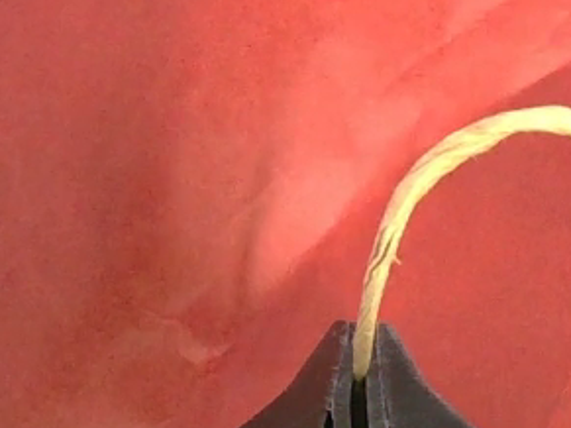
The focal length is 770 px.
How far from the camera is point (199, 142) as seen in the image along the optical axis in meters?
0.19

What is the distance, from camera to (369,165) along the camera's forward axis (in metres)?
0.17

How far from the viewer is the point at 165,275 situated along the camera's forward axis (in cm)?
18.6

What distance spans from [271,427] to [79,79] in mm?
128

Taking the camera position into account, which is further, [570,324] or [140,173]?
[140,173]

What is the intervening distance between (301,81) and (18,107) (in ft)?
0.23

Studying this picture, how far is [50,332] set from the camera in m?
0.19

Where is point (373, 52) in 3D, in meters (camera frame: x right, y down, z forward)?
(0.021, -0.038, 0.181)

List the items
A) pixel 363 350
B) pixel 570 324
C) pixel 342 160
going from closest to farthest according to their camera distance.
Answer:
pixel 363 350
pixel 570 324
pixel 342 160

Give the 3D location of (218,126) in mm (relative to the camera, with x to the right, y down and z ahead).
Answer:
(-16, -21, 188)

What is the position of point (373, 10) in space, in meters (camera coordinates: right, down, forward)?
(0.021, -0.048, 0.181)

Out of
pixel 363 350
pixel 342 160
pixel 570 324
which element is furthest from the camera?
pixel 342 160

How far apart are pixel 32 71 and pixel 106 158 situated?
0.03m

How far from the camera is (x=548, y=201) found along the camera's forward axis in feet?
0.53

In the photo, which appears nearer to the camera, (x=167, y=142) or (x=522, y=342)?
(x=522, y=342)

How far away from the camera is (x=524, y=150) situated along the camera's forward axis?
163 mm

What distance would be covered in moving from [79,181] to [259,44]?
55 mm

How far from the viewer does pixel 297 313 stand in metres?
0.17

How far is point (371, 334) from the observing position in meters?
0.13

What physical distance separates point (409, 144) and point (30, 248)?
0.10m

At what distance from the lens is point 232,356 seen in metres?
0.18

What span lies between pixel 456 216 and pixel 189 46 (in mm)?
78

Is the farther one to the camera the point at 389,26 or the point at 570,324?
the point at 389,26
